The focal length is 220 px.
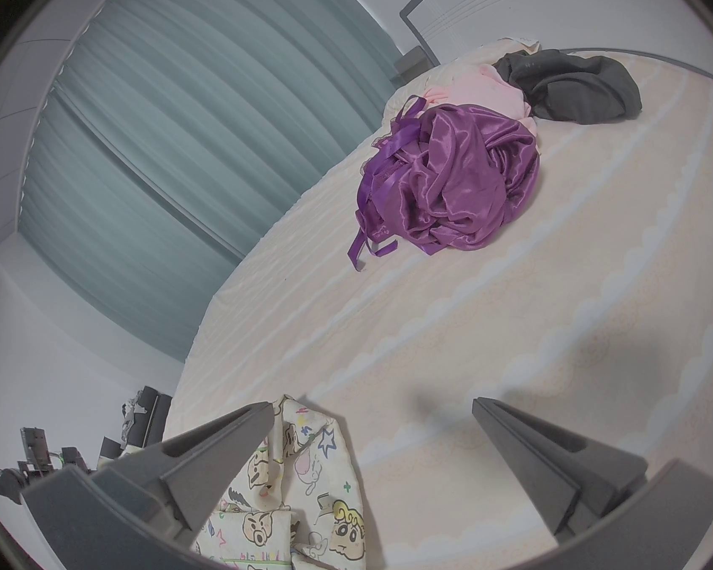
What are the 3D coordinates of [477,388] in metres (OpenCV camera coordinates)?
(0.077, 0.066, 0.119)

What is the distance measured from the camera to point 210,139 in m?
1.04

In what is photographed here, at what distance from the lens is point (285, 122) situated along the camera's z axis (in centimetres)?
109.9

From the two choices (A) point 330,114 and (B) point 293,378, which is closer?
(B) point 293,378

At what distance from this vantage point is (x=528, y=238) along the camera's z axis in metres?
0.15

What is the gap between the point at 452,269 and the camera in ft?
0.62

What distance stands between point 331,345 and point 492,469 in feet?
0.62

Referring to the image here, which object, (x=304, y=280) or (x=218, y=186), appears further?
(x=218, y=186)

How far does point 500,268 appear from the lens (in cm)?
15.6

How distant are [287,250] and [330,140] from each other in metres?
0.99

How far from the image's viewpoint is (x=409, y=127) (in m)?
0.23

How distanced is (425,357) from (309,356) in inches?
5.89

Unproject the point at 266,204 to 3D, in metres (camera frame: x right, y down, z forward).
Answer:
(-0.599, -0.532, 1.352)

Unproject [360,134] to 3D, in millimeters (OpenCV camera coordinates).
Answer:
(17, -941, 1214)

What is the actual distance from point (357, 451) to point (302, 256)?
0.40 metres

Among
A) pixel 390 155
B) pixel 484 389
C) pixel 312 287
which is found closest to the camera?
pixel 484 389

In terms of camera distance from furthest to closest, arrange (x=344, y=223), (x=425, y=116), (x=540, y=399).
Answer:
(x=344, y=223) > (x=425, y=116) > (x=540, y=399)

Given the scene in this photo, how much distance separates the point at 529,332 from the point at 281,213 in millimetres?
1522

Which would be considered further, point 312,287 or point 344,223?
point 344,223

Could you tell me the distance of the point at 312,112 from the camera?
43.10 inches

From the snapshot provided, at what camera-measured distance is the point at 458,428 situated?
11.1cm

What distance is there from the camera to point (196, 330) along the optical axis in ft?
5.74

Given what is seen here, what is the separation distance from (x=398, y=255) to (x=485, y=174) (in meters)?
0.13
